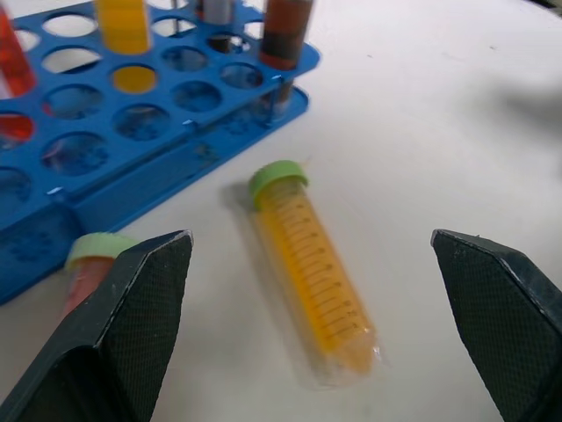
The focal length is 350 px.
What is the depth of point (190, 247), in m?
0.099
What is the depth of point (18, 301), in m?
0.151
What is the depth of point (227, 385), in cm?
14.4
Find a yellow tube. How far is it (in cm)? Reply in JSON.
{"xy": [336, 324], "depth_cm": 15.8}
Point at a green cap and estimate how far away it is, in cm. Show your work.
Position in the image: (284, 169)
Edge pixels: (250, 190), (301, 168)
Span in the image = √((301 − 250)² + (190 − 168)²) = 56 px
Physical span ≈ 3.2 cm
Distance = focal length × physical span ÷ span in the image = 350 × 3.2 ÷ 56 = 20.0 cm
